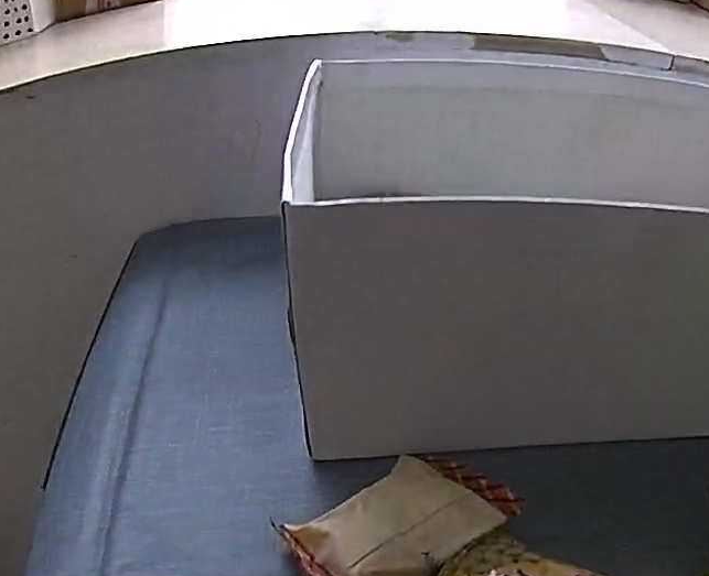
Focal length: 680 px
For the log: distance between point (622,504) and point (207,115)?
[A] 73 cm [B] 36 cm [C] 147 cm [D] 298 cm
[B] 36 cm
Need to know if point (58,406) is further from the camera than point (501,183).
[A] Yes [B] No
[A] Yes
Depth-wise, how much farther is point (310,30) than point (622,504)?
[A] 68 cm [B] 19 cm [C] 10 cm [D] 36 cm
[B] 19 cm
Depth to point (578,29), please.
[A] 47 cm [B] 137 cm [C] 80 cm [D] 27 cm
[A] 47 cm
